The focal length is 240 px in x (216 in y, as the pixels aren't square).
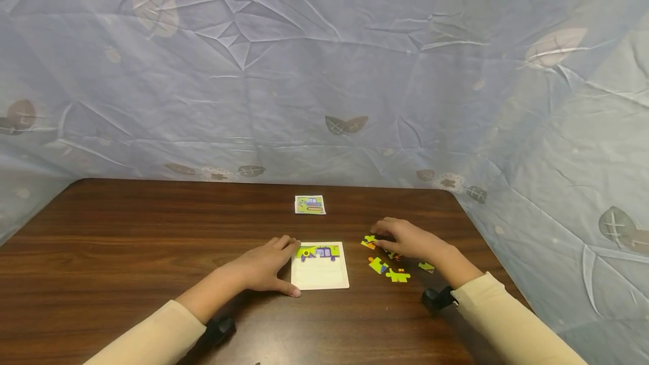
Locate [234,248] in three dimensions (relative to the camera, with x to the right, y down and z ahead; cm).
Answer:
(-18.4, 15.2, 50.1)

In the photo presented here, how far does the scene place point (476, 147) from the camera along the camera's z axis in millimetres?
586

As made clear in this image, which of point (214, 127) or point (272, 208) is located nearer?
point (214, 127)

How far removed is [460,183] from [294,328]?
571 millimetres

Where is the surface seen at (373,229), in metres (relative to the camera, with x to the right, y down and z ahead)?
(0.113, 0.121, 0.565)

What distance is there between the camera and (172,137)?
20.16 inches

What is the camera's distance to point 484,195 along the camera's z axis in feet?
2.024

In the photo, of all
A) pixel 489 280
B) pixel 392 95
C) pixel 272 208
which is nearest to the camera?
pixel 489 280

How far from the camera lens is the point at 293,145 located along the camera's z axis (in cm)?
54.9

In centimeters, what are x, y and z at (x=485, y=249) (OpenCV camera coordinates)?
(37.1, 17.3, 56.3)

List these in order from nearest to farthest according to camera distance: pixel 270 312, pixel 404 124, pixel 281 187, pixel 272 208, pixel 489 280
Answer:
1. pixel 489 280
2. pixel 270 312
3. pixel 404 124
4. pixel 272 208
5. pixel 281 187

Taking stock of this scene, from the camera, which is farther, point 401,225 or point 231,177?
point 231,177

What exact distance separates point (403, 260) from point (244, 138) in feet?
1.460

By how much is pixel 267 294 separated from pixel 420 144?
1.580 ft

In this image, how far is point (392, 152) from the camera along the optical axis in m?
0.596

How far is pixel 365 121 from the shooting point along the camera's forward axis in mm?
511

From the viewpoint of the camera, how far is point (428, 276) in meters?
0.498

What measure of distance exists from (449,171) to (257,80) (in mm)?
546

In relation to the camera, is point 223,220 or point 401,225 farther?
point 223,220

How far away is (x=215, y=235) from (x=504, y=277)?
0.618 m

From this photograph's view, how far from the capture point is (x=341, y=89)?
17.83 inches

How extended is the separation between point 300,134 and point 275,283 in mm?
326

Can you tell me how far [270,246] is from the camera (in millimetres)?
453
